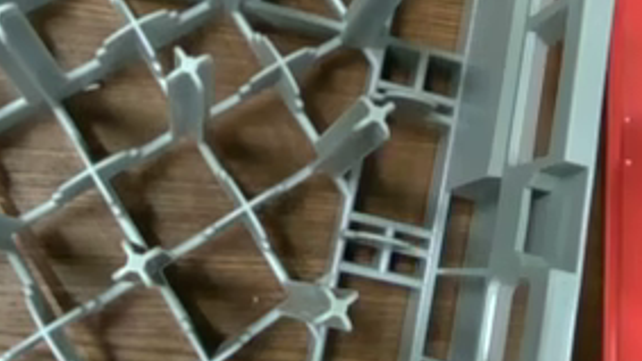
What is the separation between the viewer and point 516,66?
245 millimetres

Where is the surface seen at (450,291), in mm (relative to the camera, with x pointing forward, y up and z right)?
(283, -42, 49)

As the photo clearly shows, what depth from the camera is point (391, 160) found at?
0.29 meters

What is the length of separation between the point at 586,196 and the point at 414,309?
10.0 cm

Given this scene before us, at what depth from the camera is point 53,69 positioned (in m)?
0.24

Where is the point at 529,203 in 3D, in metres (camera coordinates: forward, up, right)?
(0.224, -0.007, 0.064)

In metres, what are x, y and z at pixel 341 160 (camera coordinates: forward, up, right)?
(0.241, 0.007, 0.007)

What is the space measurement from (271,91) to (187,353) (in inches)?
4.00

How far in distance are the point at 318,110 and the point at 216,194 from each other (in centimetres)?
5.1

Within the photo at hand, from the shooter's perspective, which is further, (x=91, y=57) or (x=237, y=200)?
(x=91, y=57)

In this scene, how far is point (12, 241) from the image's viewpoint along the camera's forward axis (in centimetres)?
24.7

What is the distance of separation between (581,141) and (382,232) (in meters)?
0.10

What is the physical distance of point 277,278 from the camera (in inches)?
11.02

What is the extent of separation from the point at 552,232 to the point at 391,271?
0.09 metres

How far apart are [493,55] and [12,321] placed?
0.20 m

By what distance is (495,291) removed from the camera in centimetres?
22.6

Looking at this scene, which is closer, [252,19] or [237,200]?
[237,200]

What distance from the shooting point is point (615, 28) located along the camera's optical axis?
318mm

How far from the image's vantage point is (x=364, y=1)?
0.787 ft

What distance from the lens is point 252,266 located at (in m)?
0.28
